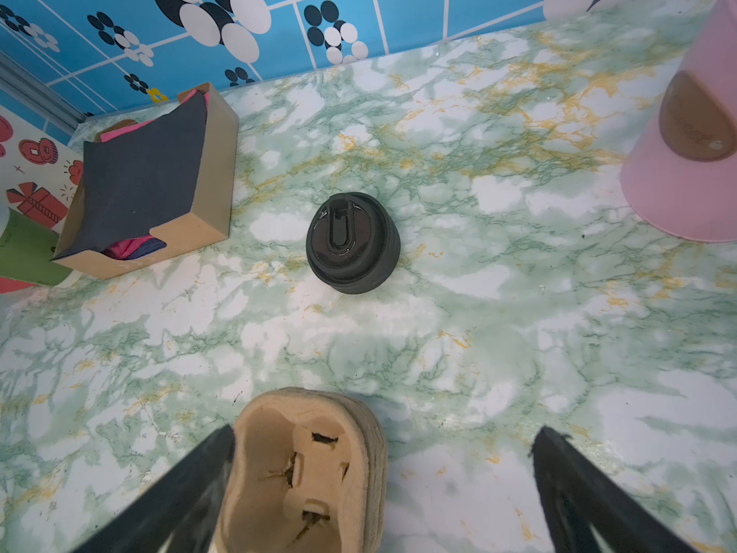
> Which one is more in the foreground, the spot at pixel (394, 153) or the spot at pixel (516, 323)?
the spot at pixel (516, 323)
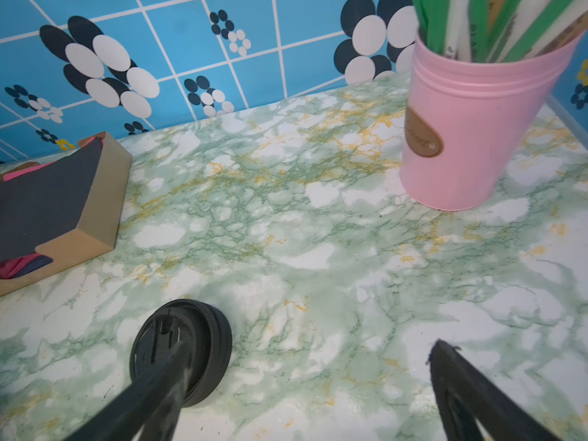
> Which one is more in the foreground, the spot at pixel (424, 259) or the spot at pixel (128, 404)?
the spot at pixel (128, 404)
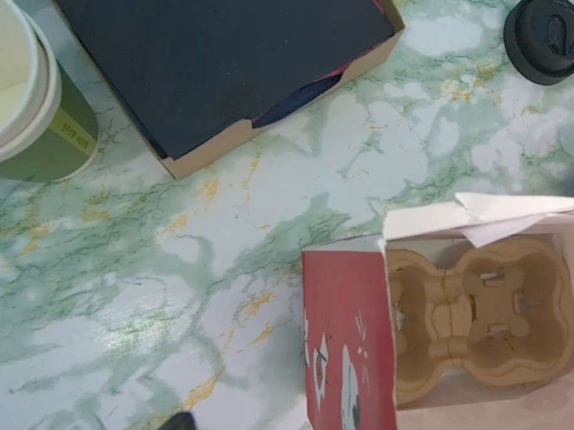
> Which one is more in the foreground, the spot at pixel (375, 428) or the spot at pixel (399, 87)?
the spot at pixel (375, 428)
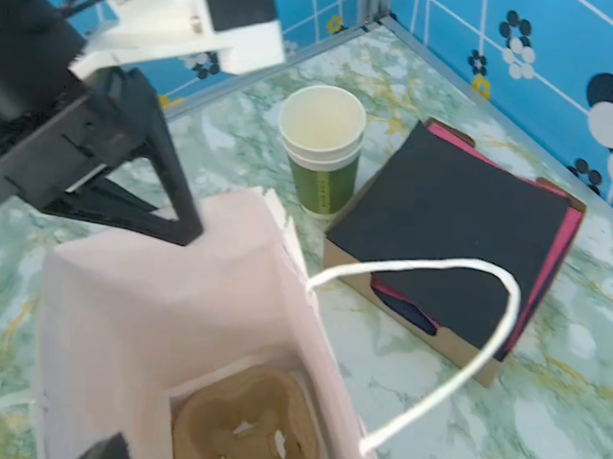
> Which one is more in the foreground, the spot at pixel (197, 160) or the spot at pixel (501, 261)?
the spot at pixel (501, 261)
